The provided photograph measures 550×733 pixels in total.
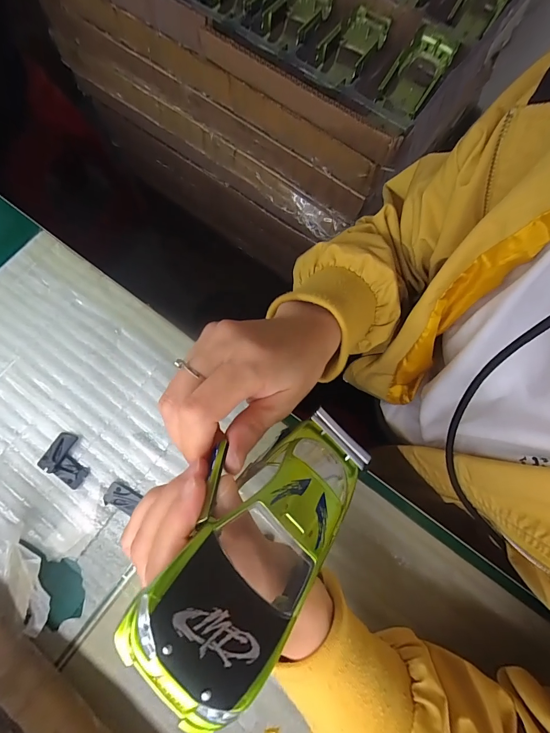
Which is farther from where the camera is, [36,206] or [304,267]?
[36,206]

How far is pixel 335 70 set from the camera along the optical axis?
0.427 meters

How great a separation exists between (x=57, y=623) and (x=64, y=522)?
73 millimetres

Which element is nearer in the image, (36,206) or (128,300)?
(128,300)

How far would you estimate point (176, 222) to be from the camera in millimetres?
1160

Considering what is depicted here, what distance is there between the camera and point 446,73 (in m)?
0.389

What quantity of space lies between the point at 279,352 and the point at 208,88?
1.620 feet

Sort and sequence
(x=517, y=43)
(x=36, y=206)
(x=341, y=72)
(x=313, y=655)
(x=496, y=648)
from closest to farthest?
(x=313, y=655)
(x=496, y=648)
(x=341, y=72)
(x=517, y=43)
(x=36, y=206)

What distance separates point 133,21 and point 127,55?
7.4cm

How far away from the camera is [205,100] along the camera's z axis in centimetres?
49.8

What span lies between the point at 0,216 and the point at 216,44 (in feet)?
1.023

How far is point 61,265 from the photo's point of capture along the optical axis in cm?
33.7

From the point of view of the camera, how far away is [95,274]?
336mm

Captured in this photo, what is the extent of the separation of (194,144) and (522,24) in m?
0.490

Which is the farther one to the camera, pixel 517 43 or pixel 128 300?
pixel 517 43

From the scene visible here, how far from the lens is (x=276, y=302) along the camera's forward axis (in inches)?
9.70

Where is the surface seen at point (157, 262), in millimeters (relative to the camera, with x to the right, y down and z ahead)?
(-412, -366, 1208)

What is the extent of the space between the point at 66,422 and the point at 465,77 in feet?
1.887

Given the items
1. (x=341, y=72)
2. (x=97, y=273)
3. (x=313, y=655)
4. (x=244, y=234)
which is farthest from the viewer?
(x=244, y=234)

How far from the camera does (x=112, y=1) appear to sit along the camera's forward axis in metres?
0.459

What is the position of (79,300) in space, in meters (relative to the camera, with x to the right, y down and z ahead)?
(-0.186, -0.062, 0.327)

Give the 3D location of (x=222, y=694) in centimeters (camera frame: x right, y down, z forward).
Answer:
(-1.7, 10.6, 11.2)

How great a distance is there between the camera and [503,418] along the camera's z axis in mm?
244
